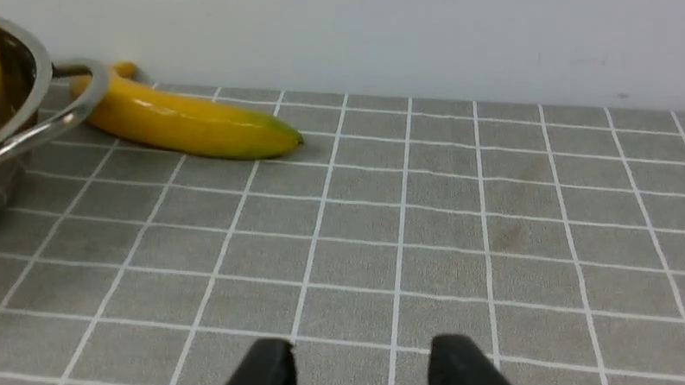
In the comparison between point (133, 291) and point (222, 31), the closer to the camera is point (133, 291).
In the comparison between point (232, 367) and point (44, 189), the closer to the camera is point (232, 367).
In the comparison between point (583, 3) and point (472, 338), the closer to the camera is point (472, 338).
